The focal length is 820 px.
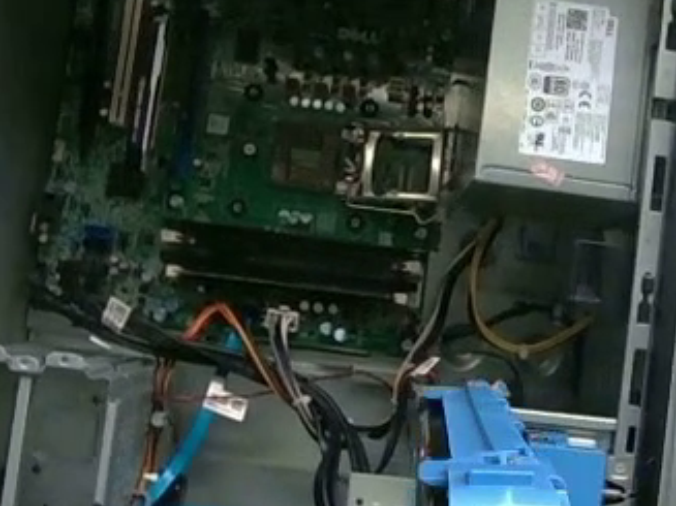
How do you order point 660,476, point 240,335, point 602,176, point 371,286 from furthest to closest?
1. point 371,286
2. point 240,335
3. point 602,176
4. point 660,476

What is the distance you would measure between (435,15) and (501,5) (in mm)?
148

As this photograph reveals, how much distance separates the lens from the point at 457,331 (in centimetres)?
52.1

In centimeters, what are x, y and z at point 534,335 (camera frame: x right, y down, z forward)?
(12.8, 5.4, 52.5)

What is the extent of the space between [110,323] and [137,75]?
162mm

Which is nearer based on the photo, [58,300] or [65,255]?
[58,300]

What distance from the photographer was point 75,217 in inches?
21.03

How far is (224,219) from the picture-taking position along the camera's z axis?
0.53 meters

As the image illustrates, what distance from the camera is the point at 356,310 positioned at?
0.52m

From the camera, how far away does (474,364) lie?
1.716 ft

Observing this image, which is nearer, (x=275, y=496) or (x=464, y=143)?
(x=464, y=143)

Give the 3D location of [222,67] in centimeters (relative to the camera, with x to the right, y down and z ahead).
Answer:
(-7.2, -11.9, 53.8)

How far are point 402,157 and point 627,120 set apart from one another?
171 mm

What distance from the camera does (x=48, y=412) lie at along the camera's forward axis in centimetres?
54.1

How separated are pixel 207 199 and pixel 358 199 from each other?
0.10 metres

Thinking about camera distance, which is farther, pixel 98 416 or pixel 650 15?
pixel 98 416

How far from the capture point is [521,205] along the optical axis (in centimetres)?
44.5

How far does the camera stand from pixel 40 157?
0.52 meters

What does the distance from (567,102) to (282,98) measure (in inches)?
8.23

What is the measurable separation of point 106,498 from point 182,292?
0.15 meters

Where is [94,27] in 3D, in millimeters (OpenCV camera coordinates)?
(-152, -142, 540)

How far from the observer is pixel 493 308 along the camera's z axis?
1.736 feet

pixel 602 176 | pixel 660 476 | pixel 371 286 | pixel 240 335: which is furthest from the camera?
pixel 371 286
